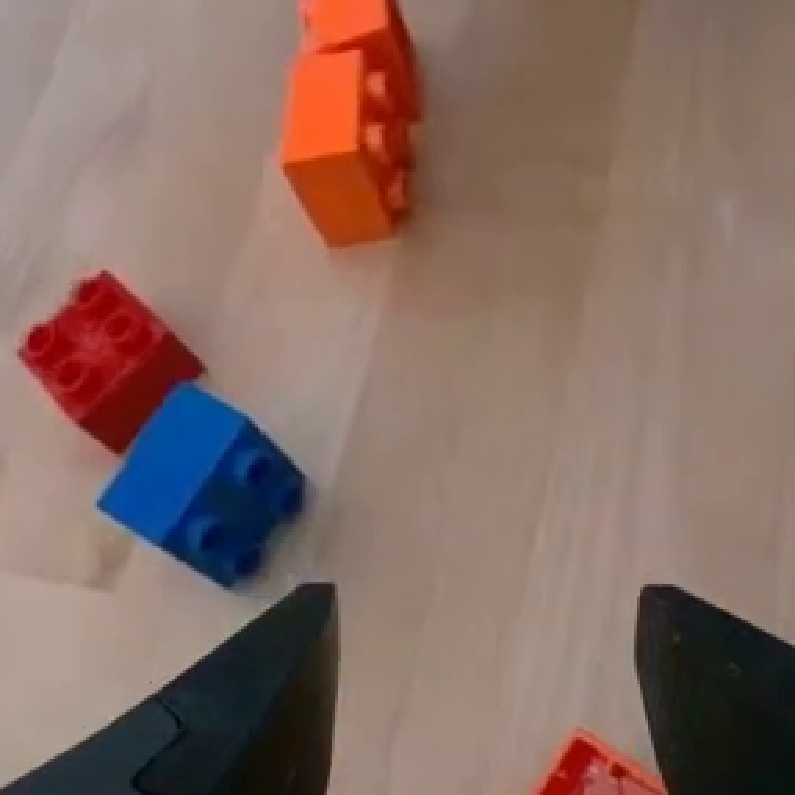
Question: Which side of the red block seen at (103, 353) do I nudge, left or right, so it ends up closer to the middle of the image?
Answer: left

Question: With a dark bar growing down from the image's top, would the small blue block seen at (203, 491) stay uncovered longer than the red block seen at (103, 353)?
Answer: yes

